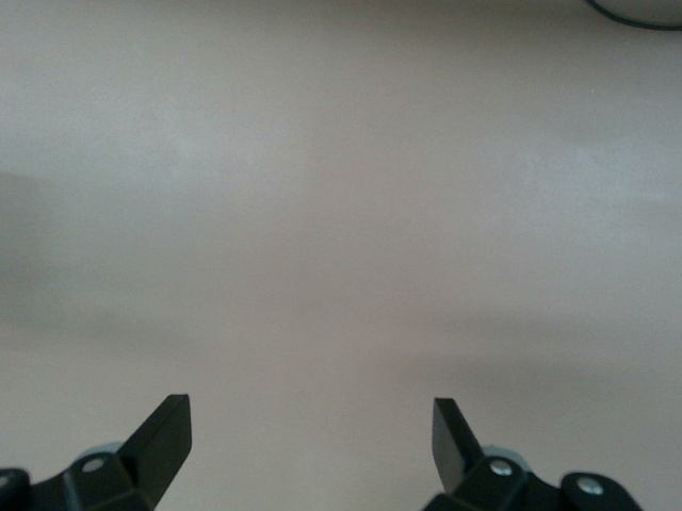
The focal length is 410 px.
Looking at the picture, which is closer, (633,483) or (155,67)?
(155,67)

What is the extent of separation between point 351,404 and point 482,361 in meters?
0.196

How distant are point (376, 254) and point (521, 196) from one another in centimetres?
21.2

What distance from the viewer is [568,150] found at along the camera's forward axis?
0.552 metres

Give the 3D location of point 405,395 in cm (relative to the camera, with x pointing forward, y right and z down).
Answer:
(58.9, 8.8, 19.8)

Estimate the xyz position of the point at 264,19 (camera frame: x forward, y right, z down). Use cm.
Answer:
(54.1, -10.4, -31.5)

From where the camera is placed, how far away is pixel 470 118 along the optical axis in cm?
55.0

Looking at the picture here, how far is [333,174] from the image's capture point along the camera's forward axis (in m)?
0.560

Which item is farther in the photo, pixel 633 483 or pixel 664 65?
pixel 633 483

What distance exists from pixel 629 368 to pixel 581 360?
70 millimetres

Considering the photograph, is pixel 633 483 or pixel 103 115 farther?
pixel 633 483

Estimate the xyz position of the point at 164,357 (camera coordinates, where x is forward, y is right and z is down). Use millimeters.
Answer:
(589, -257, 144)

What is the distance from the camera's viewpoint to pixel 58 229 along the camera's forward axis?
574 mm

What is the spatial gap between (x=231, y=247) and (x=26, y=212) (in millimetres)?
294

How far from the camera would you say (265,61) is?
547mm

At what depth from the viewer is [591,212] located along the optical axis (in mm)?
559

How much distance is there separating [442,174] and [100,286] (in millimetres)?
504

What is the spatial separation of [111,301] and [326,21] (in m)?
0.487

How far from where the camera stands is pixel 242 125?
555 millimetres

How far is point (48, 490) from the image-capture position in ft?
0.337

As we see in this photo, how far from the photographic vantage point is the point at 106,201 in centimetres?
56.9
